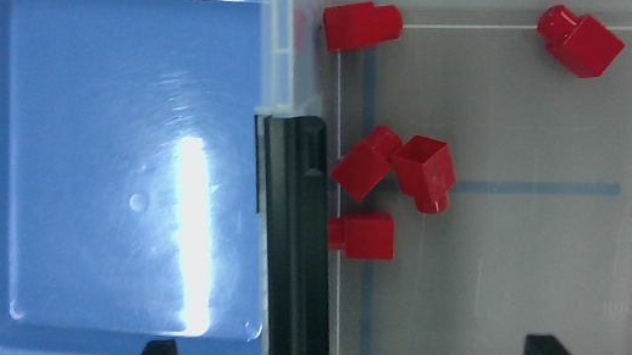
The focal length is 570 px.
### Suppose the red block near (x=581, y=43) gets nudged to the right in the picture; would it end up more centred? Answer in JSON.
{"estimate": "no"}

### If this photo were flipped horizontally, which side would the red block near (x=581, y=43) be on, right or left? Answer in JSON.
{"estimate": "left"}

